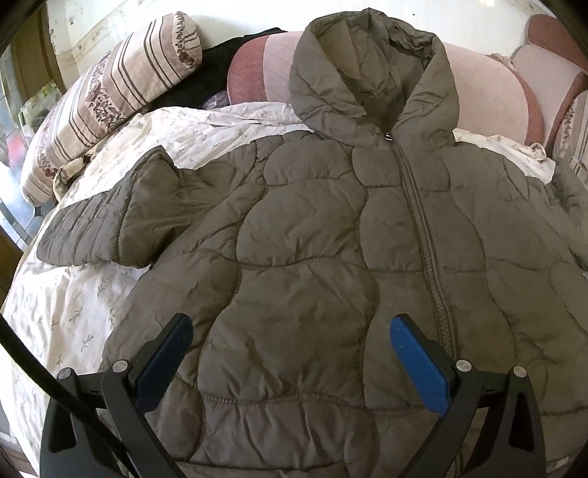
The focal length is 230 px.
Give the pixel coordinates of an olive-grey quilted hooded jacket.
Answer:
[313,260]

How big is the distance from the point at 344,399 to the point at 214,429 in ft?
0.25

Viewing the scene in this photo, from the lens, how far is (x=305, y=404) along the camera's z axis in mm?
103

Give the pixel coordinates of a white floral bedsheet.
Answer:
(66,317)

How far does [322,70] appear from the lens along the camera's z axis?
0.901 ft

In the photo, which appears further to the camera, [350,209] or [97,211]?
[97,211]

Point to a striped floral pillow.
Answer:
[116, 89]

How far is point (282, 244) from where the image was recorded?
180 millimetres

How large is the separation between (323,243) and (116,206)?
0.734 ft

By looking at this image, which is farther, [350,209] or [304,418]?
[350,209]

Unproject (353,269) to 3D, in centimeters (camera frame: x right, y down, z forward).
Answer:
(4.2, 2.1, 16.2)

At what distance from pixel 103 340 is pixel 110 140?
0.53 meters

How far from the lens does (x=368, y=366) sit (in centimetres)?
11.4

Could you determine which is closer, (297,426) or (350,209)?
(297,426)

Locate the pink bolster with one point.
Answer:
(483, 97)

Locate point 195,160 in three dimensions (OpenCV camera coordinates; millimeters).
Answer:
(-166, -134, 355)

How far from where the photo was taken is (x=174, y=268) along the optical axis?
170 millimetres

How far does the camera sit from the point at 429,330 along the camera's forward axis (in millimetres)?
123

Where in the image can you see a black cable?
(29, 354)

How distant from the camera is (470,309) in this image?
0.410ft

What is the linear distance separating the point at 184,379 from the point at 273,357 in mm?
60

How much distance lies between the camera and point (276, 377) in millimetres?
113
